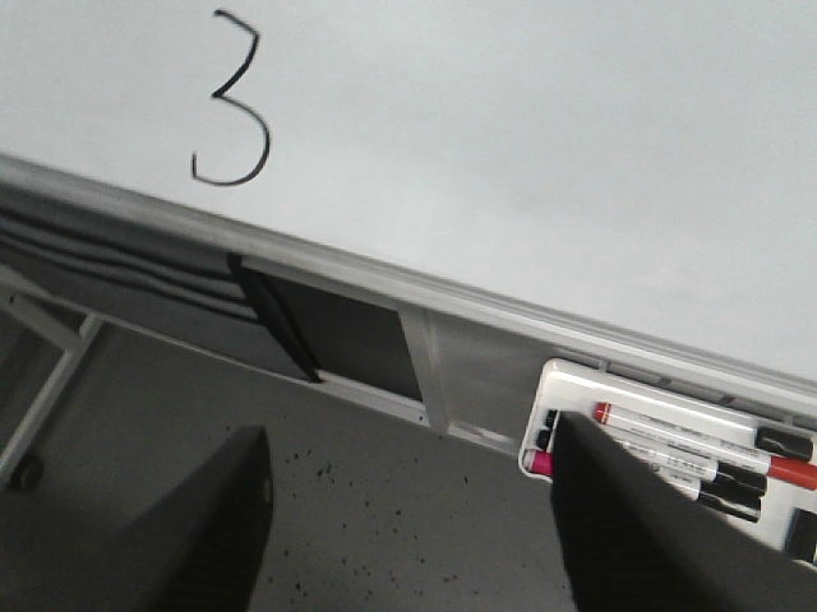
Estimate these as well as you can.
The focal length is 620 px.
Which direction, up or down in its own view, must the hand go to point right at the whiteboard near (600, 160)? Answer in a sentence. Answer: It has to go up to point at the whiteboard near (600, 160).
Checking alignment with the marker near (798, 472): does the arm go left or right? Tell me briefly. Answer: Hmm, right.
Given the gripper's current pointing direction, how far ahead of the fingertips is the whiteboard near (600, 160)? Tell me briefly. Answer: About 6.7 in along the axis.
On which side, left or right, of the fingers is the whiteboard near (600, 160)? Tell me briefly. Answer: It's right for the whiteboard near (600, 160).
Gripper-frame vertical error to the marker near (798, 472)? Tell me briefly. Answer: Move 7.0 in down.
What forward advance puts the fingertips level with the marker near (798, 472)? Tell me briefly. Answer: 9.3 in along the approach axis.
